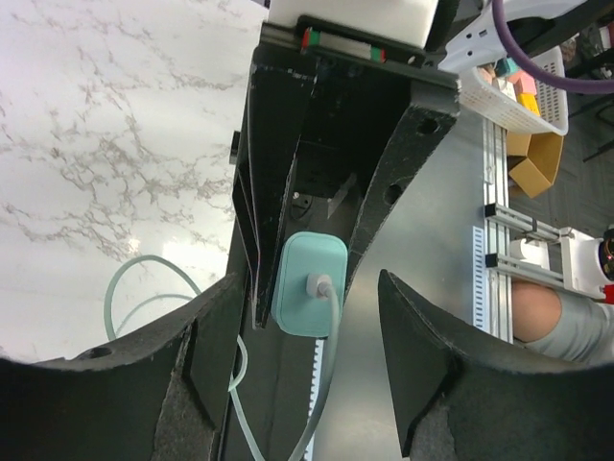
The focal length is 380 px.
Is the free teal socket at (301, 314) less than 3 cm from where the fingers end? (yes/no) yes
